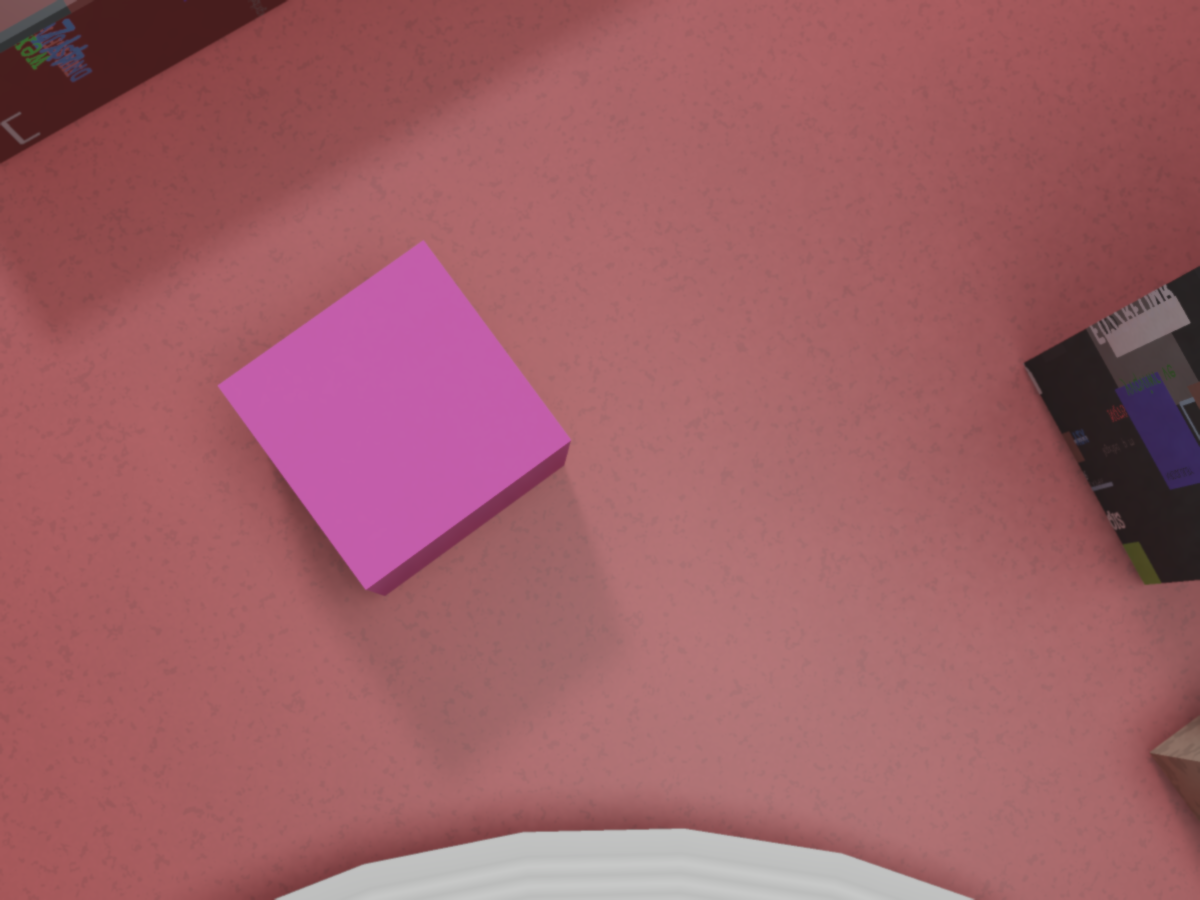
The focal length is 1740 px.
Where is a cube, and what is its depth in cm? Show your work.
Position in the image: (398, 420)
Edges: (297, 493), (500, 346)
Span in the image = sqrt((500 - 297)^2 + (493 - 346)^2) = 251 px
Actual span: about 3.3 cm
Depth = focal length * actual span / span in the image = 1740 * 3.3 / 251 = 22.9 cm
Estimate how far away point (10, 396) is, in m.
0.26
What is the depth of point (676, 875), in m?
0.24
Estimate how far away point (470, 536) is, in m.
0.26
